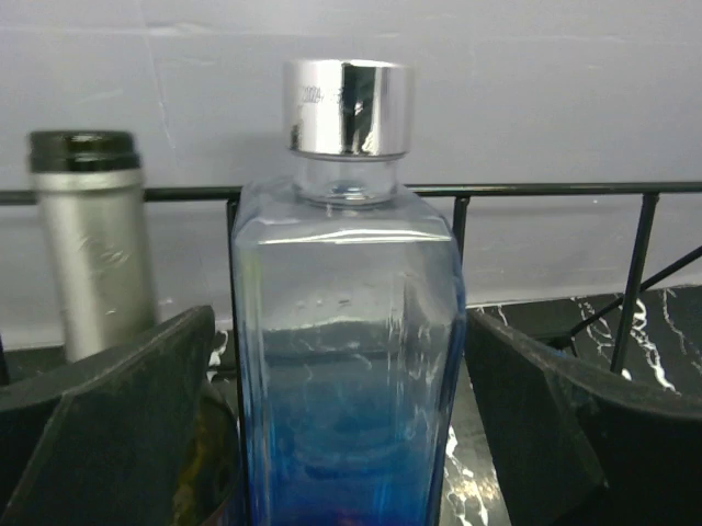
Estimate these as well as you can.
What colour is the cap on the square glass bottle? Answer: The cap is shiny silver.
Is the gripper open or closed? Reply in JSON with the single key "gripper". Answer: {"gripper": "open"}
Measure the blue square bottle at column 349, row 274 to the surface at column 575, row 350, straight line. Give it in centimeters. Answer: about 33.7 cm
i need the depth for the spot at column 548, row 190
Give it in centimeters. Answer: about 16.8 cm
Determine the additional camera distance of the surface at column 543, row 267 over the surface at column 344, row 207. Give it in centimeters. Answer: about 24.5 cm
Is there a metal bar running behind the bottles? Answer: Yes, a dark metal bar runs behind the bottles.
